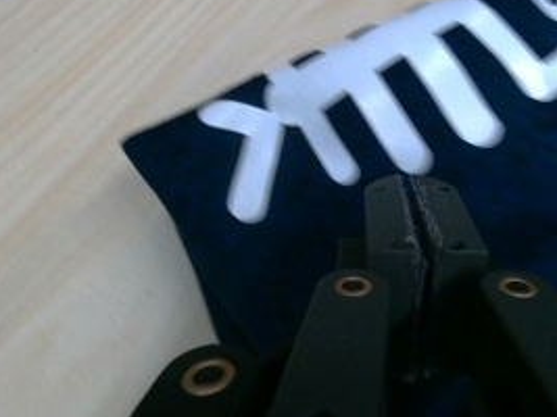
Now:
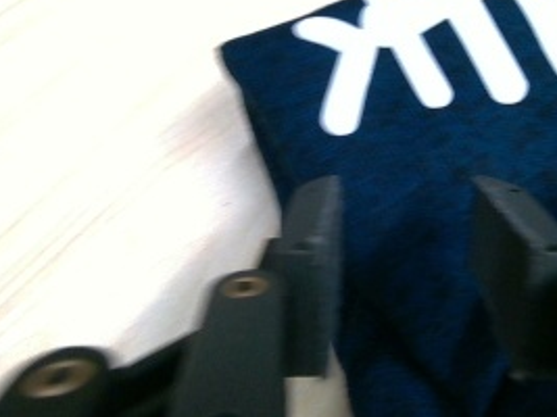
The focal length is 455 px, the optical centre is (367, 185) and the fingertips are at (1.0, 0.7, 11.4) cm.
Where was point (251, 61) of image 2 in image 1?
[156, 153]
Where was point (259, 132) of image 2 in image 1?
[175, 220]
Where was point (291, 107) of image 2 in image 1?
[197, 197]
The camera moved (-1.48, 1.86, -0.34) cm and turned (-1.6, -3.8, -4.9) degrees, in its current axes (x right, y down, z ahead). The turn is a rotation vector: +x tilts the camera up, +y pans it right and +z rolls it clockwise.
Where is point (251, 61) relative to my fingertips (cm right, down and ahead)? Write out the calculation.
Same point in image 1: (156, 153)
Lens distortion: small
With the camera's turn undone = (156, 153) rotated by (1.6, 3.8, 4.9) degrees = (195, 125)
Disparity in y = 125 - 61 = 64 px
Pixels from centre = 125 - 185 = -60 px
Depth = (focal length * move down - pixels from centre * move ahead) / disparity = (455 * 1.86 - (-60) * (-0.34)) / 64 = (846.3 - 20.4) / 64 = 825.9 / 64 = 12.9 cm
Right of the camera = (x - centre x) * depth / focal length = (251 - 367) * 12.9 / 455 = -3.3 cm
Down from the camera = (y - centre y) * depth / focal length = (61 - 185) * 12.9 / 455 = -3.5 cm
From the fingertips = (right, down, depth) - fingertips = (-3.3, -3.5, 12.9) - (1.0, 0.7, 11.4) = (-4.3, -4.2, 1.5) cm
Between the fingers? no
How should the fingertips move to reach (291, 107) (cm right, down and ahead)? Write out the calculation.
Same point in image 1: (197, 197)
Lens distortion: small
With the camera's turn undone = (197, 197) rotated by (1.6, 3.8, 4.9) degrees = (231, 171)
Disparity in y = 171 - 107 = 64 px
Pixels from centre = 171 - 185 = -14 px
Depth = (focal length * move down - pixels from centre * move ahead) / disparity = (455 * 1.86 - (-14) * (-0.34)) / 64 = (846.3 - 4.76) / 64 = 841.54 / 64 = 13.1 cm
Right of the camera = (x - centre x) * depth / focal length = (291 - 367) * 13.1 / 455 = -2.2 cm
Down from the camera = (y - centre y) * depth / focal length = (107 - 185) * 13.1 / 455 = -2.2 cm
From the fingertips = (right, down, depth) - fingertips = (-2.2, -2.2, 13.1) - (1.0, 0.7, 11.4) = (-3.2, -2.9, 1.7) cm
Between the fingers? no
